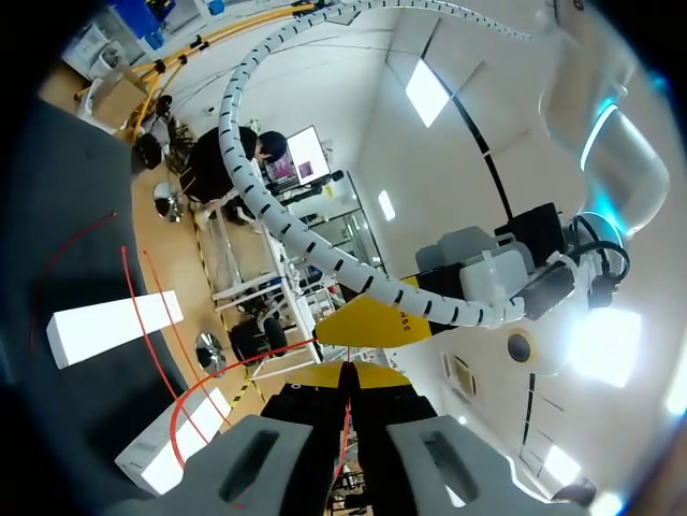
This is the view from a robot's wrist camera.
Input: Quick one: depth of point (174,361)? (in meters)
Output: 0.365 m.
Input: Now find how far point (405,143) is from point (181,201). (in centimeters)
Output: It's about 283.8 cm.
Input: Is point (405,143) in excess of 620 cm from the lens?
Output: no
